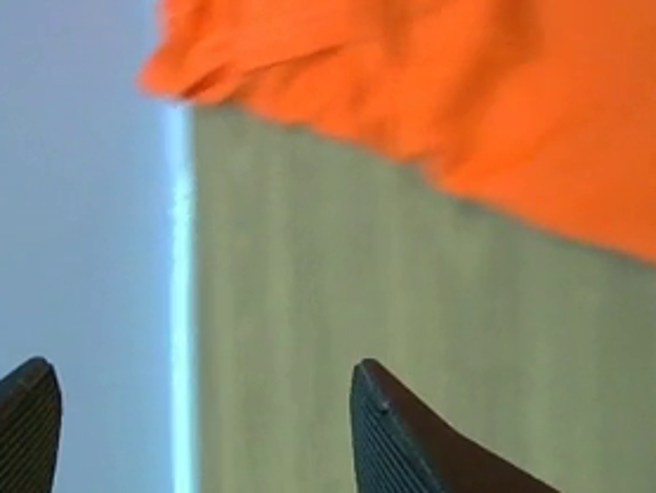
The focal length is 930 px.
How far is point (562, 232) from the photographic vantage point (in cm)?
29.9

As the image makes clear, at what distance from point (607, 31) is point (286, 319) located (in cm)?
22.8

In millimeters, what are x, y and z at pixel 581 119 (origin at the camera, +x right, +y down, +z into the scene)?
(77, -39, 291)

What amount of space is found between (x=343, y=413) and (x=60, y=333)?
0.657 ft

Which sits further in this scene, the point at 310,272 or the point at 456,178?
the point at 310,272

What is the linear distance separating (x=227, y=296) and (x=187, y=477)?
0.126 m

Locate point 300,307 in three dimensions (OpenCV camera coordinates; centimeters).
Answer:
(-1.4, 3.0, 44.7)

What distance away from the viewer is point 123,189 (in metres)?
0.556

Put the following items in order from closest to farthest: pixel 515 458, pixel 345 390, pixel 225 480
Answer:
pixel 515 458
pixel 345 390
pixel 225 480

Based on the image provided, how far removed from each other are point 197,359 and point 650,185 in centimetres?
32.8

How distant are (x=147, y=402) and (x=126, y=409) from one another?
1.4cm

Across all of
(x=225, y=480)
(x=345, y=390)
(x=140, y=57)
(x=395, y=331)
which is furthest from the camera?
(x=140, y=57)

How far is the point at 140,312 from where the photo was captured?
0.560 metres

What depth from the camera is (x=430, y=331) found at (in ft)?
1.215

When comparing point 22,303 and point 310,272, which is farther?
point 22,303

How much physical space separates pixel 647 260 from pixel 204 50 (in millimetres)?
280

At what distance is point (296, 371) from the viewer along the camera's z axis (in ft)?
1.481

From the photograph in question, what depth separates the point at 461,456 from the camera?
102 mm

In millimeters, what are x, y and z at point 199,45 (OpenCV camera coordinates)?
(-68, -105, 485)

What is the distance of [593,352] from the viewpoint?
0.305 m

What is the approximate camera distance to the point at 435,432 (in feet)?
0.362

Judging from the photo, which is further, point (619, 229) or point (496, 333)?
point (496, 333)

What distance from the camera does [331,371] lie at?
0.426 meters
